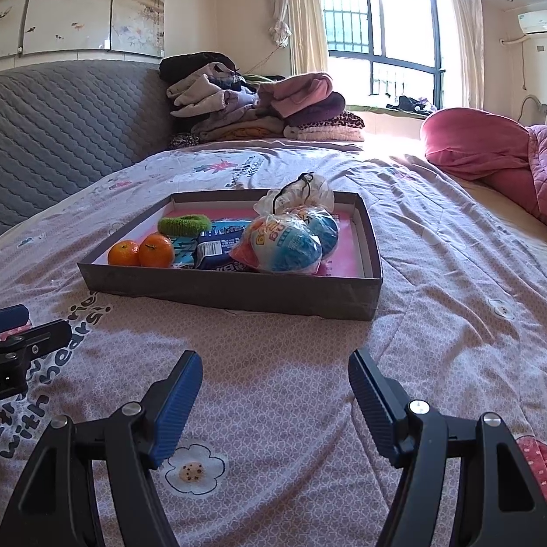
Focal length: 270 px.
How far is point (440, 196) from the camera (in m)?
0.450
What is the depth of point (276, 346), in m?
0.179
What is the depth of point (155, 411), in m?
0.072
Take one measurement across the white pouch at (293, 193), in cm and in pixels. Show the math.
Physical span ≈ 7.2 cm
Endpoints: (265, 195), (333, 191)
Span in the image = √((333 - 265)² + (195 - 191)²) = 68 px
